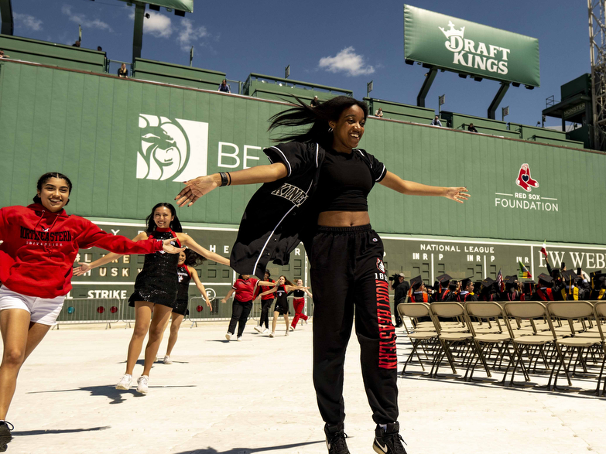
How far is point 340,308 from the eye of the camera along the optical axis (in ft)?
10.3

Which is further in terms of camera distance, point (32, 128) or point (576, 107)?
point (576, 107)

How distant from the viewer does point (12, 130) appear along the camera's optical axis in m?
23.2

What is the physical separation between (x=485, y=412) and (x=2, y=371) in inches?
137

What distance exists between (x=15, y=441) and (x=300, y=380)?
10.4ft

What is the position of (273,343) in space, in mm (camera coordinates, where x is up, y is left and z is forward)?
(-2565, 600, 13088)

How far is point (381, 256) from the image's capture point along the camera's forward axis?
129 inches

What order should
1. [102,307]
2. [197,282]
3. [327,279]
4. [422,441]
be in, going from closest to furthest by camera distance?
[327,279] → [422,441] → [197,282] → [102,307]

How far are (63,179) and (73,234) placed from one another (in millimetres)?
395

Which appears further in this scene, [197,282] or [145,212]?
[145,212]

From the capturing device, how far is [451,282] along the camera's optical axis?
19.6 m

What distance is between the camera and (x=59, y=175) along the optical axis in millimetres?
4371

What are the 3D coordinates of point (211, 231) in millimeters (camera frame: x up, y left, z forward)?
(-169, 3676, 24696)

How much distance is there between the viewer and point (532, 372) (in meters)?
7.45

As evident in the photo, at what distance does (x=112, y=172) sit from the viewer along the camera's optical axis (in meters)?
23.8

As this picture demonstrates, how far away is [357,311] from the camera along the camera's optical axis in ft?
10.5

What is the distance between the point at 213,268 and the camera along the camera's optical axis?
23.9 m

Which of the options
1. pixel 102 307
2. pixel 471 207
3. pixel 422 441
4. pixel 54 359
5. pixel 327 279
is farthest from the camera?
pixel 471 207

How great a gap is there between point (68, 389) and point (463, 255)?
23.7 m

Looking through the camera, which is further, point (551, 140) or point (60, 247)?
point (551, 140)

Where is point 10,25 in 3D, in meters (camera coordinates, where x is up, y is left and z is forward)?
(8.55, 12.17, 26.11)

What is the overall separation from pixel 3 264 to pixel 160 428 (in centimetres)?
156

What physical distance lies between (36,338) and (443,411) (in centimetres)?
310
